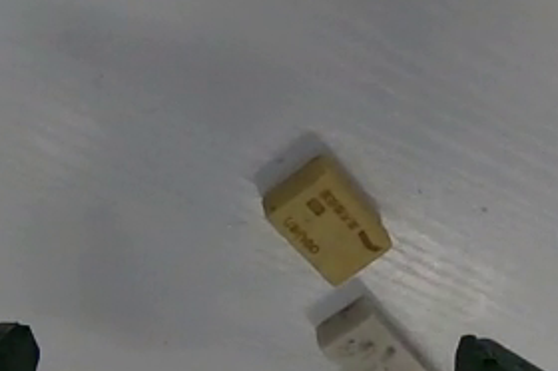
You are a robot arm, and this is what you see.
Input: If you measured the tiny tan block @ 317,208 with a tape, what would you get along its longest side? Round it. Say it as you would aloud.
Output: Three centimetres.
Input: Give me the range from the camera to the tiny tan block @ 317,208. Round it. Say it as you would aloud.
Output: Twenty-one centimetres.
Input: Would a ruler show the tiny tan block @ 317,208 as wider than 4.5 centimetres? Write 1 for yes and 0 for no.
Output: 0
